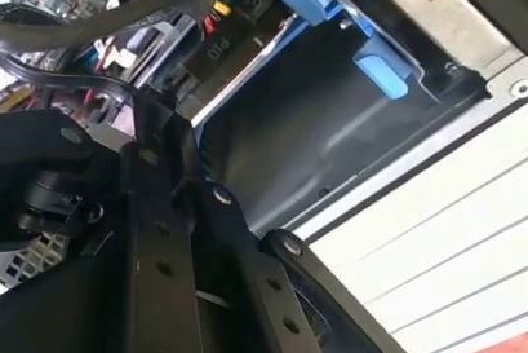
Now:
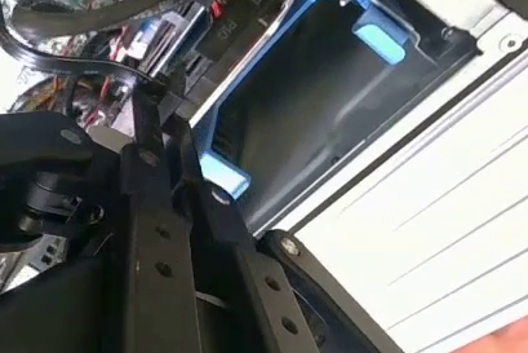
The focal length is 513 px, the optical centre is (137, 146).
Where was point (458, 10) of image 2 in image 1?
[470, 50]
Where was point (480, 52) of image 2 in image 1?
[489, 95]
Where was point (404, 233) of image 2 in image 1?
[382, 256]
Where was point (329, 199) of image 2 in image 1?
[314, 234]
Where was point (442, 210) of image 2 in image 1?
[421, 235]
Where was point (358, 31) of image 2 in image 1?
[359, 61]
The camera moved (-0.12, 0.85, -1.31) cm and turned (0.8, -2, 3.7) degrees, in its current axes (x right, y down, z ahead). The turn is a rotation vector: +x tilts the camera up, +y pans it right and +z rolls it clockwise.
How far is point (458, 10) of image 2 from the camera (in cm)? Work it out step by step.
Match in image 1: (470, 50)
Lens distortion: small
With the camera's turn undone = (470, 50) rotated by (-0.8, 2, -3.7) degrees = (488, 33)
Parallax in x = 488 - 458 = 30 px
Pixels from centre = 488 - 137 = 351 px
Depth = (focal length * move right - pixels from centre * move ahead) / parallax = (513 * (-0.12) - 351 * (-1.31)) / 30 = (-61.56 - (-459.81)) / 30 = 398.25 / 30 = 13.3 cm
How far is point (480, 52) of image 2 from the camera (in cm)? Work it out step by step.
Match in image 1: (489, 95)
Lens distortion: too large to triangulate
Depth ~ 13.9 cm
